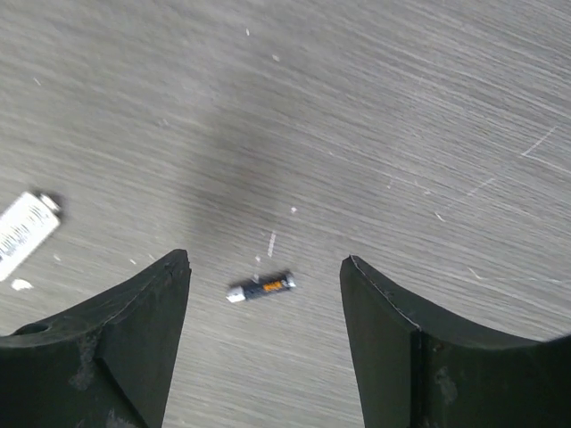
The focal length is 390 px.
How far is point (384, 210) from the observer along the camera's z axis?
0.817ft

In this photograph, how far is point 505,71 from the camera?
247mm

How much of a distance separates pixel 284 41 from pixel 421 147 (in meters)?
0.107

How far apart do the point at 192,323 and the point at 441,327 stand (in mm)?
196

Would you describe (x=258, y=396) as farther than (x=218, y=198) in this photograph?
Yes

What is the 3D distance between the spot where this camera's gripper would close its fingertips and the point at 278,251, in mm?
95

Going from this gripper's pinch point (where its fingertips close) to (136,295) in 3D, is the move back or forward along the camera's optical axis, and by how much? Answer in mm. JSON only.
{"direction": "back", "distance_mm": 55}

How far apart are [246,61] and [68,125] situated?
0.110 metres

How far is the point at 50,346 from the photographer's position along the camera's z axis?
0.054 meters

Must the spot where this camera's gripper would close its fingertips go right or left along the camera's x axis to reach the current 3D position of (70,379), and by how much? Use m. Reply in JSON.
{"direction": "left", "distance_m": 0.026}

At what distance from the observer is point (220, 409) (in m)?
0.253

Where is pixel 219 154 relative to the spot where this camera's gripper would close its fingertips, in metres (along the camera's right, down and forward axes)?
(-0.032, -0.053, 0.082)

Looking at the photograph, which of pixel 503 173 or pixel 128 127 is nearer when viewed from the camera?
pixel 128 127

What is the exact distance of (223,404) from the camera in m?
0.253

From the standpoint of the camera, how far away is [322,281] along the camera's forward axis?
25.0cm

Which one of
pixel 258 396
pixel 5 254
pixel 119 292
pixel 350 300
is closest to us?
pixel 119 292

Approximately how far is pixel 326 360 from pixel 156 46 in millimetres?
223

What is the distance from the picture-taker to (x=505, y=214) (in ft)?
0.853

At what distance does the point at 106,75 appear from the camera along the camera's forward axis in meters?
0.217

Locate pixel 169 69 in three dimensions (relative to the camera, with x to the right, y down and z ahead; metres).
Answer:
(-0.068, -0.084, 0.221)

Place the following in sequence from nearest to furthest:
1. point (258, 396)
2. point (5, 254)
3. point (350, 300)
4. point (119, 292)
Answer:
point (119, 292) → point (350, 300) → point (5, 254) → point (258, 396)

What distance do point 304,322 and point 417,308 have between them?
0.171m

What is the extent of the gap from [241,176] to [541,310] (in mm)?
228

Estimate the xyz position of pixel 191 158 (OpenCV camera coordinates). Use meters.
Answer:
(-0.057, -0.033, 0.229)

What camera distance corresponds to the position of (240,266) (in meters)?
0.242

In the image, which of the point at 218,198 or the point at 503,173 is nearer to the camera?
the point at 218,198

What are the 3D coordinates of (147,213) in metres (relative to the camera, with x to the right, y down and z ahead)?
(-0.084, 0.000, 0.230)
